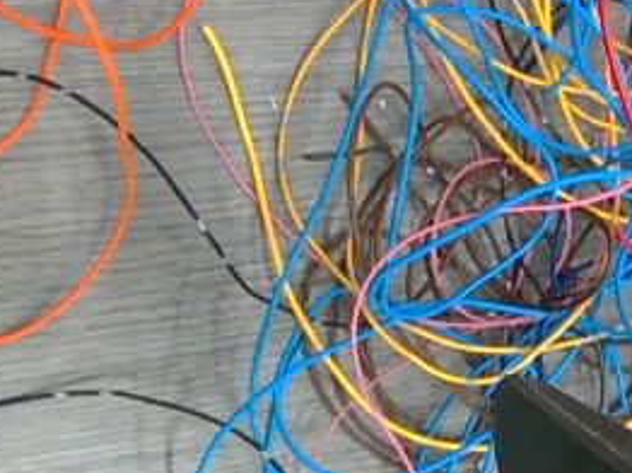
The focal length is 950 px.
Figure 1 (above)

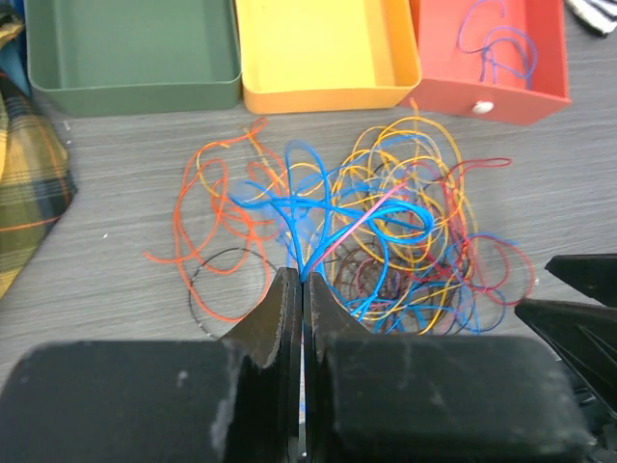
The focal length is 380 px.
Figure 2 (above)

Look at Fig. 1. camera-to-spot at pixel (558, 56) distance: 29.9 centimeters
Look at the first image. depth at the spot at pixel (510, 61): 29.5 centimeters
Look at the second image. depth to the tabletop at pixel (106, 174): 37.7 centimeters
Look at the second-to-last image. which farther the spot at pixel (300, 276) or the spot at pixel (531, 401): the spot at pixel (300, 276)
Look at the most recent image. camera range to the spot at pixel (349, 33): 44.2 centimeters
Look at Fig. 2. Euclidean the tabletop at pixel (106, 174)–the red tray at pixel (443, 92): 36.4 centimeters
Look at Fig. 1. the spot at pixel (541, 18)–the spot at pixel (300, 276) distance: 10.7 centimeters
